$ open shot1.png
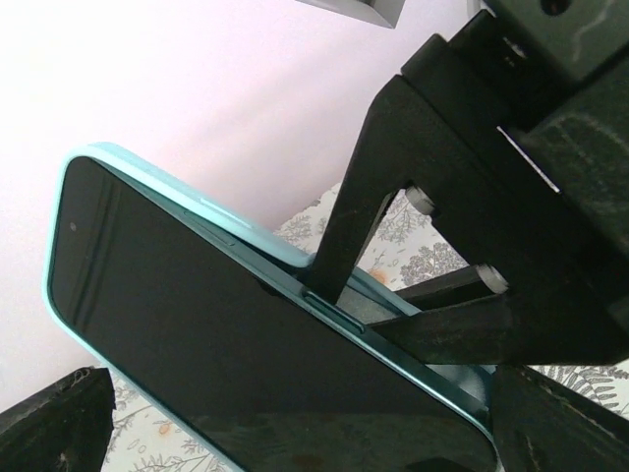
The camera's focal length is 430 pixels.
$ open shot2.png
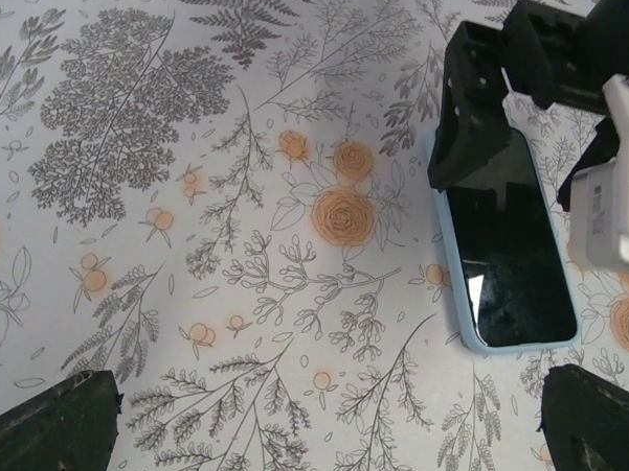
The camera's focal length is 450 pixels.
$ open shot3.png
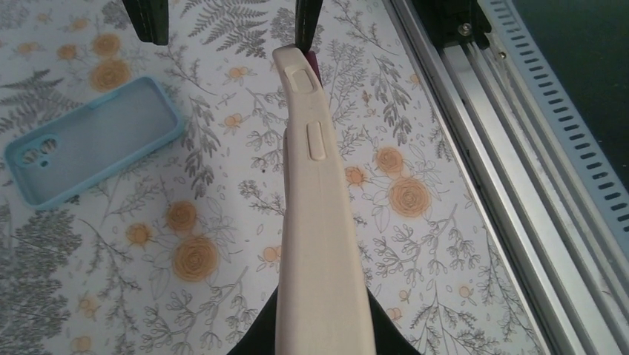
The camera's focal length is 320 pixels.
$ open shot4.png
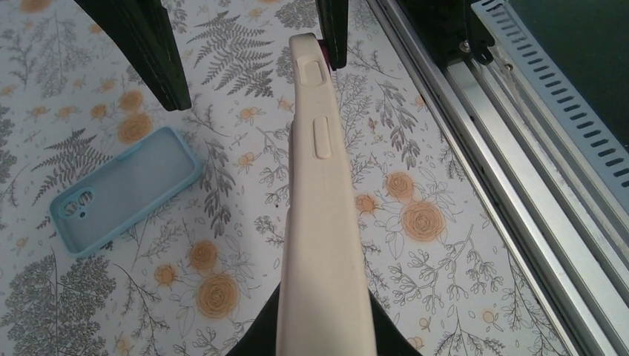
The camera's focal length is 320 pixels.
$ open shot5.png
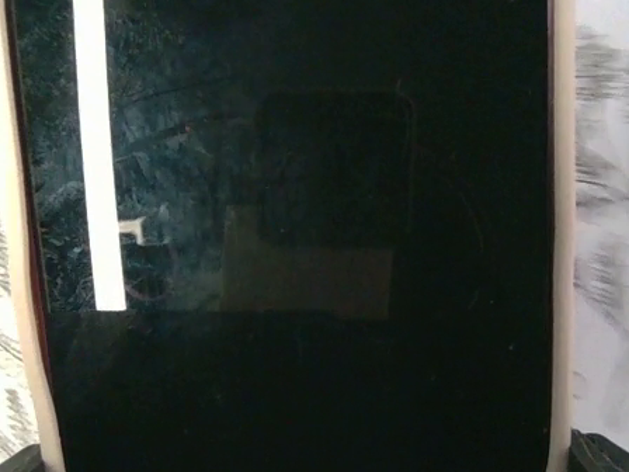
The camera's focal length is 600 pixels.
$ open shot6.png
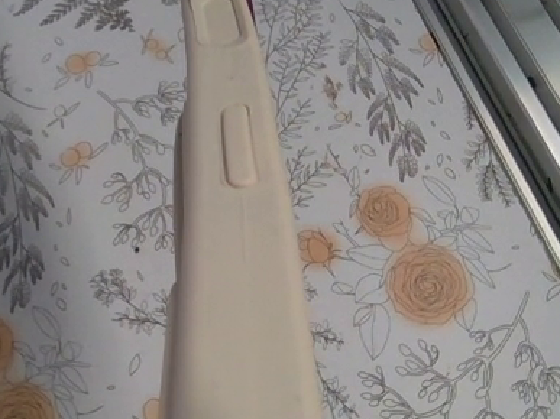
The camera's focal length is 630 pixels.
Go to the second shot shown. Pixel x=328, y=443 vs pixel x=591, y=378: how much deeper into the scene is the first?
around 15.2 cm
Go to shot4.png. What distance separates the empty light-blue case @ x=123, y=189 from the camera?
around 33.8 cm
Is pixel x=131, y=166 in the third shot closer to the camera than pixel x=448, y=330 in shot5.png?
no
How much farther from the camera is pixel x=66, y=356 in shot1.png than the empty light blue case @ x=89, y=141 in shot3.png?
10.2 cm
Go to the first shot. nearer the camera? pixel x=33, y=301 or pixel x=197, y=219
pixel x=197, y=219
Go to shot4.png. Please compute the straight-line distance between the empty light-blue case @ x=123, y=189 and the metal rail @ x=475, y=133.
around 37.4 cm
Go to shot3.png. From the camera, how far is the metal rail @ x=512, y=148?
around 32.7 cm
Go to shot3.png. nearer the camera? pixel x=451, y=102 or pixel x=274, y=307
pixel x=274, y=307
